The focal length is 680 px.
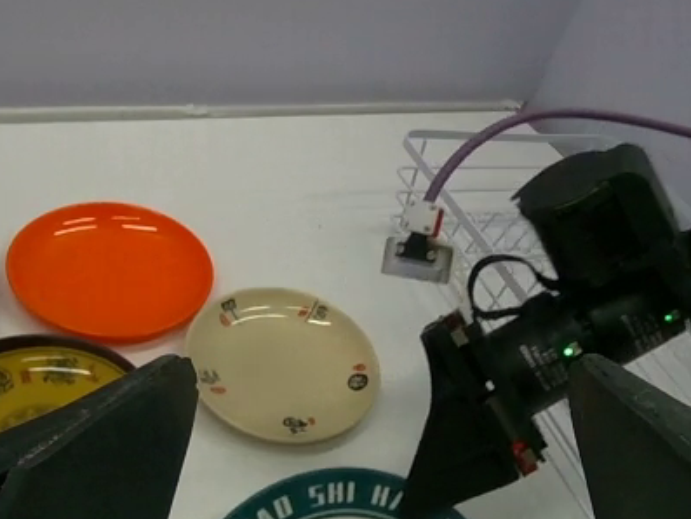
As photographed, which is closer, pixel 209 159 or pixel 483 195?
pixel 209 159

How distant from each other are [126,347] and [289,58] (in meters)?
0.438

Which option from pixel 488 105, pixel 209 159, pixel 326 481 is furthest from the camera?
pixel 488 105

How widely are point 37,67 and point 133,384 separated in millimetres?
656

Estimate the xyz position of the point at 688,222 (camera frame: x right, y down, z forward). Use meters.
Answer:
(0.466, -0.051, 0.887)

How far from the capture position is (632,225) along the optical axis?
34.5cm

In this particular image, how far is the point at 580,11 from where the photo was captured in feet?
3.236

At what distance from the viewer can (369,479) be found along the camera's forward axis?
454mm

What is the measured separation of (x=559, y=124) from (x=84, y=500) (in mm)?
1042

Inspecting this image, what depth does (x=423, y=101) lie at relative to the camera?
3.190 feet

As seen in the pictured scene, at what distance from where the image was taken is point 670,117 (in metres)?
0.887

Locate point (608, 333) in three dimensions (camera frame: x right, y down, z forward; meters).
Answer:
(0.148, 0.042, 0.371)

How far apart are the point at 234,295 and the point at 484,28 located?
0.580 meters

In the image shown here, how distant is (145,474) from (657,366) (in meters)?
0.659

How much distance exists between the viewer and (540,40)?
100.4cm

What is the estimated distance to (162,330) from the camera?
0.521 meters

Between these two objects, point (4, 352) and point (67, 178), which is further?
point (67, 178)

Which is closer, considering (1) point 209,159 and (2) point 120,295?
(2) point 120,295

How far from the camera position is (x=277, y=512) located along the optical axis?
1.415 ft

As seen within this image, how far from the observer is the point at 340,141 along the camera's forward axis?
0.819m

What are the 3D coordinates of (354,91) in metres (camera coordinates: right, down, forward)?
(0.013, -0.219, 0.902)

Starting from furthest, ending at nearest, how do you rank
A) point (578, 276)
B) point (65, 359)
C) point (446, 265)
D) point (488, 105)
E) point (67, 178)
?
point (488, 105), point (67, 178), point (65, 359), point (446, 265), point (578, 276)

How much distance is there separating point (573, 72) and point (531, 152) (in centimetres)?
16.5
